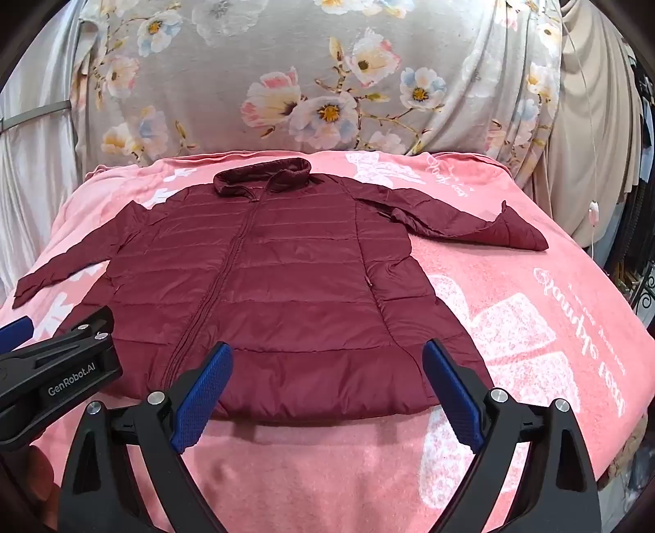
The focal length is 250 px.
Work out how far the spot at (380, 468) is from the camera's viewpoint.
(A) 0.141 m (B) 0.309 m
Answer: A
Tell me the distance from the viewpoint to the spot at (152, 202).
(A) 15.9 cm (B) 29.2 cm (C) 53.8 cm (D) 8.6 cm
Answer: C
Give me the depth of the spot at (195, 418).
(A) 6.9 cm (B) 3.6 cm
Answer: A
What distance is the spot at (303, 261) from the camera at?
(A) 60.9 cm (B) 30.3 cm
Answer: B
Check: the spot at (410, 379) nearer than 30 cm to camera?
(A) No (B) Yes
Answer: B
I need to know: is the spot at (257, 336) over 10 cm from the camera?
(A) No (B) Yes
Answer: B
